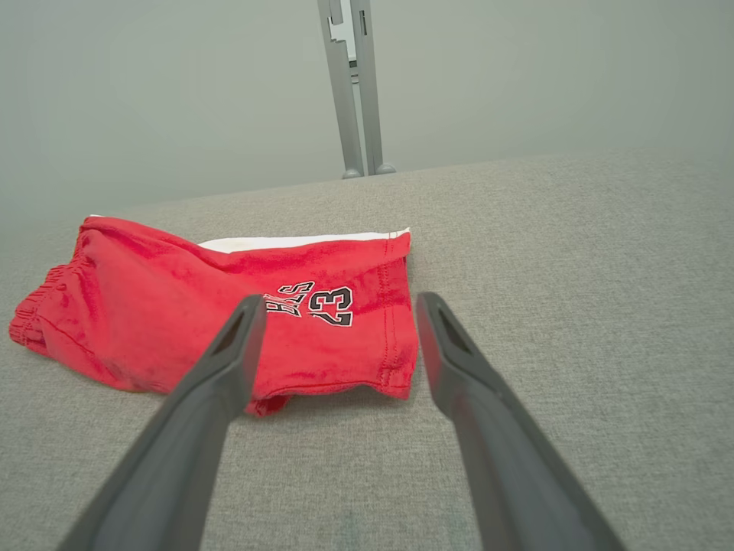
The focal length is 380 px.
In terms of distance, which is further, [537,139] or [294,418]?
[537,139]

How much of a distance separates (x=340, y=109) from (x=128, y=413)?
630 millimetres

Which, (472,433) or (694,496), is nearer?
(472,433)

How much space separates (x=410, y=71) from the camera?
662mm

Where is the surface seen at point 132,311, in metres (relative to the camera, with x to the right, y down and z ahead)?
(-0.150, 0.024, 0.228)

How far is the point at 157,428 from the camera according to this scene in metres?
0.06

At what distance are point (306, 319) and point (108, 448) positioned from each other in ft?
0.46

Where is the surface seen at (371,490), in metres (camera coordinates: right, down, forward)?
(0.002, 0.105, 0.184)

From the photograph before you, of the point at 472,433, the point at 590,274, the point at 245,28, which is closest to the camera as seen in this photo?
the point at 472,433

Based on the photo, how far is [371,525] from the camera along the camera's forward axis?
174 mm

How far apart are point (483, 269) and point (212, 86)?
2.061 feet

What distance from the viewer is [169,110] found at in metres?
0.69

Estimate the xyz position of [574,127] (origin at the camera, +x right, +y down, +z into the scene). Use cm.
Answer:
(37.7, -27.0, 72.1)

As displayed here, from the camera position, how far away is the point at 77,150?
0.73 metres

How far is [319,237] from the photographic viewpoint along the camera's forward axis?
324 mm

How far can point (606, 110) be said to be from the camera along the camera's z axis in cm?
70.0

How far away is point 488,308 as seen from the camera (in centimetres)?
26.2

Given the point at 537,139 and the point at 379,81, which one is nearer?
the point at 379,81

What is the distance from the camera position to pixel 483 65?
0.66 meters

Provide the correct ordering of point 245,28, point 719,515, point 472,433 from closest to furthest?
point 472,433 → point 719,515 → point 245,28

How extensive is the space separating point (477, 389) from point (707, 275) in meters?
0.28

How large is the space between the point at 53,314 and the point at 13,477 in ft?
0.35

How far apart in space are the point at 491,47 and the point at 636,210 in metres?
0.44
